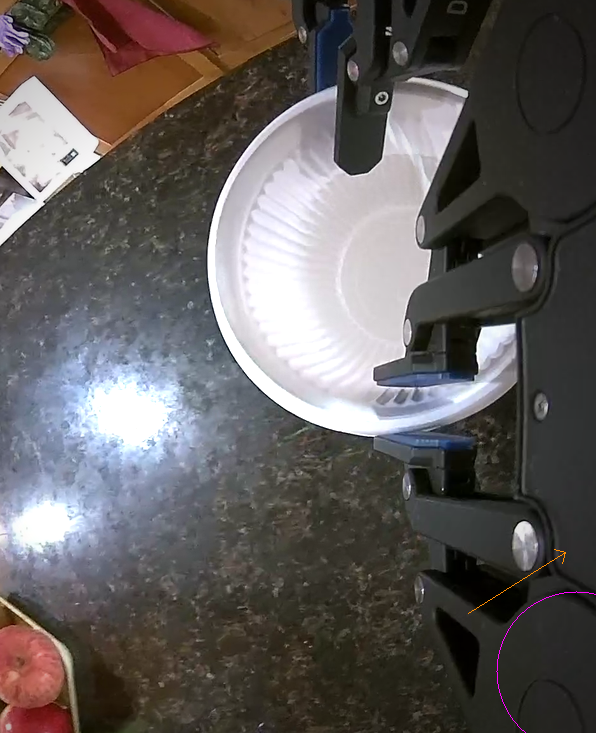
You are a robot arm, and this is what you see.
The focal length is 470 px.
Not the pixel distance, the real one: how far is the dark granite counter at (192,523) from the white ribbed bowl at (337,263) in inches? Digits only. 7.5
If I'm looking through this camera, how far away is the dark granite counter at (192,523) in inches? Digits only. 11.3
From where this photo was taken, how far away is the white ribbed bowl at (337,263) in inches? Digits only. 7.4
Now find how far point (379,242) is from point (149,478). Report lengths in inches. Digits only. 8.6
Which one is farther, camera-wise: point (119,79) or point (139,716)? point (119,79)
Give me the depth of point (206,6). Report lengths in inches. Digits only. 44.4
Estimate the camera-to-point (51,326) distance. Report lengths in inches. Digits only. 14.5
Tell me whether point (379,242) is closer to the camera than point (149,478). Yes
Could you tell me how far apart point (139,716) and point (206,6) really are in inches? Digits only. 64.4
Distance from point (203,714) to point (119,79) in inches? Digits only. 65.8
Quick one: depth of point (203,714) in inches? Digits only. 10.7
